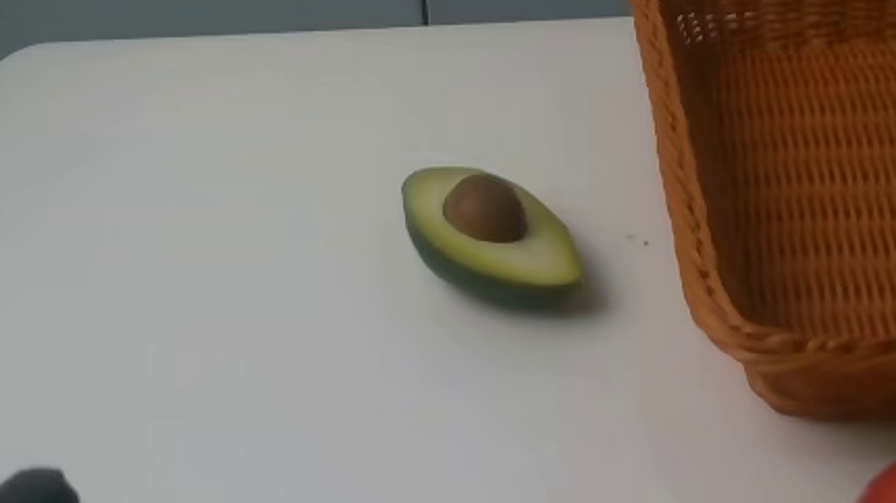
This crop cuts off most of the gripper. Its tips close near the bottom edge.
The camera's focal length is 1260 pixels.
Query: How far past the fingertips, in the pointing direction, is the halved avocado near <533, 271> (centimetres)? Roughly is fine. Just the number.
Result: 39
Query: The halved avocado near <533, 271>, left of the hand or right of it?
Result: right
